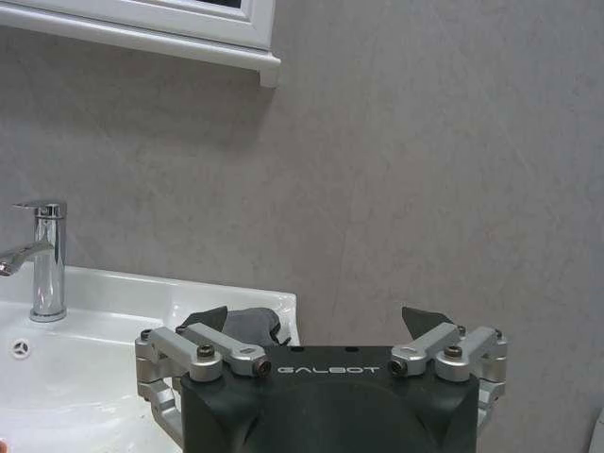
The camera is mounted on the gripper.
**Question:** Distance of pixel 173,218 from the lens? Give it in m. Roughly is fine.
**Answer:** Roughly 0.65 m from the viewpoint.

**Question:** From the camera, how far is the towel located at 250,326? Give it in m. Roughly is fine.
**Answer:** Approximately 0.55 m.

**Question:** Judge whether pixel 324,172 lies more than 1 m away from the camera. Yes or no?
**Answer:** no

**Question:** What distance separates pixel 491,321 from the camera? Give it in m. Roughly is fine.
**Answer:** Roughly 0.73 m.

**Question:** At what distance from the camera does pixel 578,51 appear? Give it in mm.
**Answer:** The camera is 677 mm from pixel 578,51.

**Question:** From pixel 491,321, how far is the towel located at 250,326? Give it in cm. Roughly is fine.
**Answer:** 50 cm

